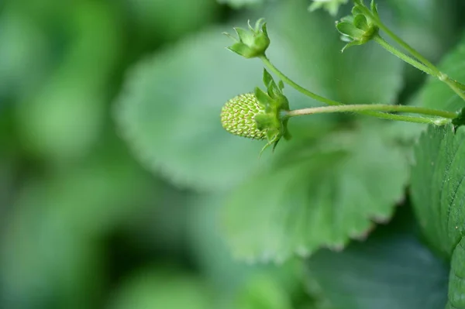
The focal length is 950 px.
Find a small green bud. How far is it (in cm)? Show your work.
Pixel: (250, 40)
Endpoints: (231, 50), (266, 32)
Size in pixels = √((266 - 231)² + (50 - 32)²) = 39 px
Physical size ≈ 1.2 cm
Depth = focal length × physical size / size in pixels = 950 × 1.2 / 39 = 29.2 cm
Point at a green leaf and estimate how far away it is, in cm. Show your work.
Pixel: (316, 197)
Endpoints: (226, 238), (403, 157)
Size in pixels = √((403 - 226)² + (238 - 157)²) = 195 px
Physical size ≈ 7.3 cm
Depth = focal length × physical size / size in pixels = 950 × 7.3 / 195 = 35.6 cm
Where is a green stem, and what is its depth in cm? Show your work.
Pixel: (364, 110)
Endpoints: (262, 60), (452, 118)
Size in pixels = √((452 - 262)² + (118 - 60)²) = 199 px
Physical size ≈ 5.5 cm
Depth = focal length × physical size / size in pixels = 950 × 5.5 / 199 = 26.3 cm
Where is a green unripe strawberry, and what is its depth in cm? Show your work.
Pixel: (259, 113)
Endpoints: (222, 124), (288, 104)
Size in pixels = √((288 - 222)² + (124 - 104)²) = 69 px
Physical size ≈ 2.0 cm
Depth = focal length × physical size / size in pixels = 950 × 2.0 / 69 = 27.5 cm
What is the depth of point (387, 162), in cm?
35.6
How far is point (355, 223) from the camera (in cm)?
33.8
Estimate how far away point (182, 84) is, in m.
0.442
